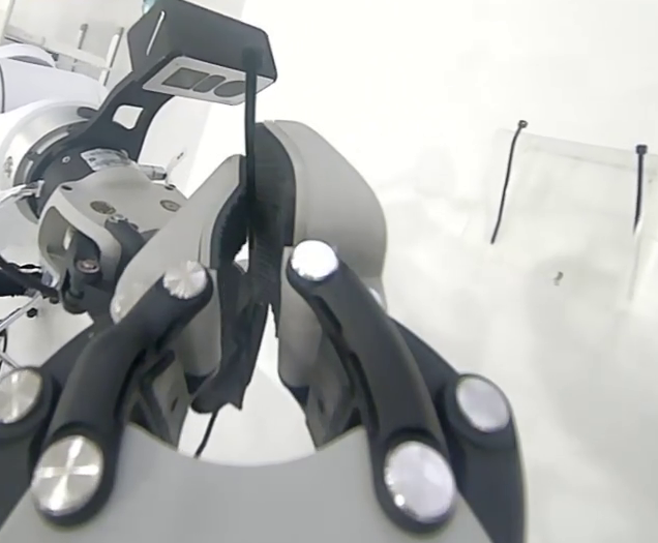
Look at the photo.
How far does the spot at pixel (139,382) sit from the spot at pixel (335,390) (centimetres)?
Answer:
3.3 cm
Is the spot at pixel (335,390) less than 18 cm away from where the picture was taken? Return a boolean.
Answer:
true
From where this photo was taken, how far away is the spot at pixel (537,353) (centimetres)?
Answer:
36.6 cm
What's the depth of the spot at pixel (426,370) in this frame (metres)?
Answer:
0.084 m
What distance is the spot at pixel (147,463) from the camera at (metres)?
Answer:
0.066 m
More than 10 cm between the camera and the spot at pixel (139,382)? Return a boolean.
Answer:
false
